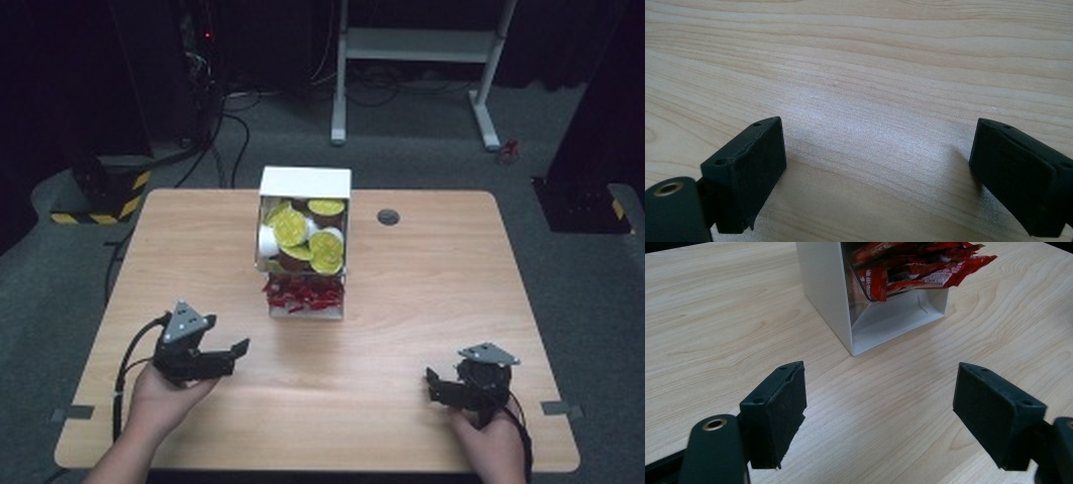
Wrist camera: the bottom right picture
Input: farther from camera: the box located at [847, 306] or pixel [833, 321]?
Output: Pixel [833, 321].
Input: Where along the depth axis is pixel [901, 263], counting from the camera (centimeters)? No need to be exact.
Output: 17 centimeters.
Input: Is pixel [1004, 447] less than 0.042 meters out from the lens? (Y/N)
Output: N
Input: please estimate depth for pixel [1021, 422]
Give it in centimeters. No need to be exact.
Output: The camera is 7 centimeters from pixel [1021, 422].
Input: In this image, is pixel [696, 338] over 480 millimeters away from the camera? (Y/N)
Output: N
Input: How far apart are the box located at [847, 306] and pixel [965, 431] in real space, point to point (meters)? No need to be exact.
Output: approx 0.15 meters
